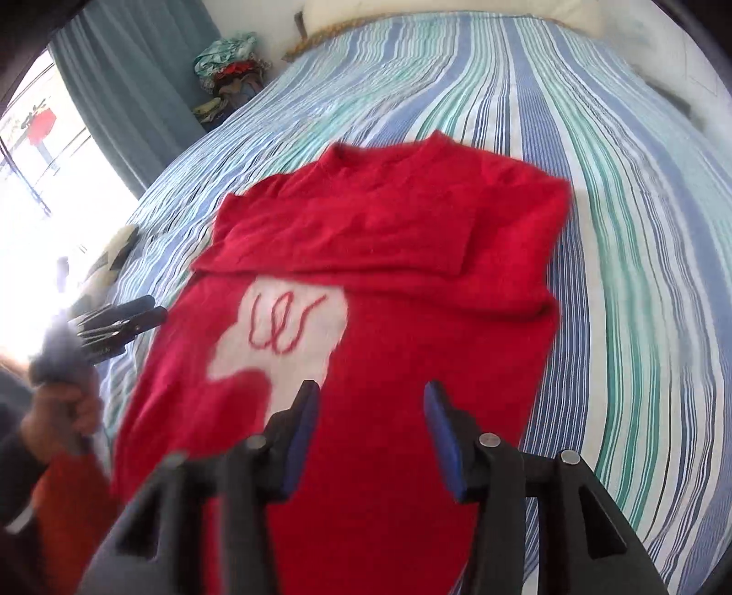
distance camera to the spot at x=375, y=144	31 cm
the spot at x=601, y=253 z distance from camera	15 cm
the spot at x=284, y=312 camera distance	21 cm
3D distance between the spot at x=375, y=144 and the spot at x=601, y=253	29 cm
